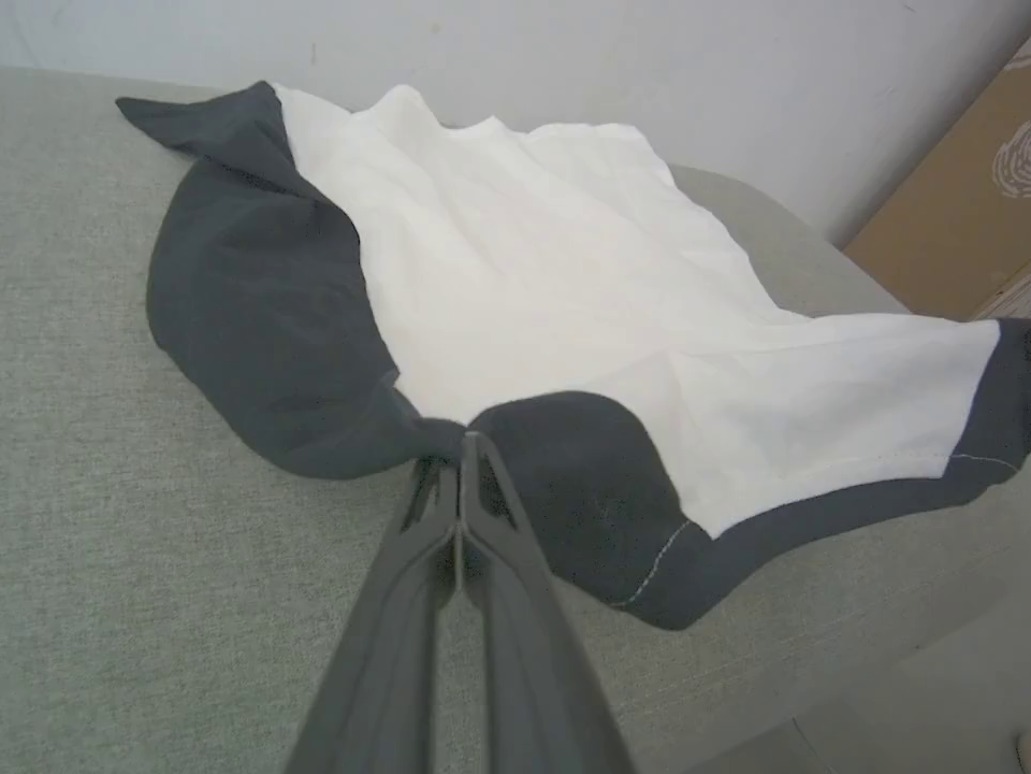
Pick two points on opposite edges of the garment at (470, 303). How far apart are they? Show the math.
True size ≈ 35.2 cm
Edge pixels: (183, 182), (948, 505)
Size in the image = sqrt((948 - 183)^2 + (505 - 182)^2) = 830 px
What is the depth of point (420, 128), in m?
0.393
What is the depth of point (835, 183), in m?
0.980
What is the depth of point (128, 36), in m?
0.461
